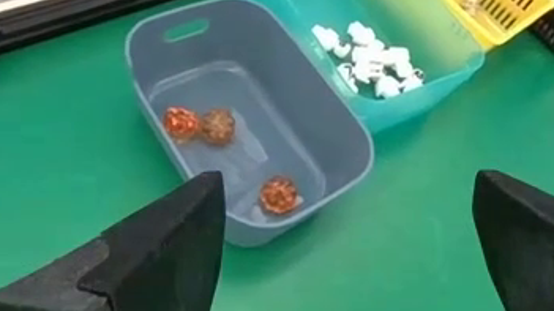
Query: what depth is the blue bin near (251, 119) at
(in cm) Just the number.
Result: 36.7
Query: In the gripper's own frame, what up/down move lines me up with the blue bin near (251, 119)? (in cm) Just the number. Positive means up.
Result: -7.7
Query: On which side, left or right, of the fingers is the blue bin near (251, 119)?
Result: left
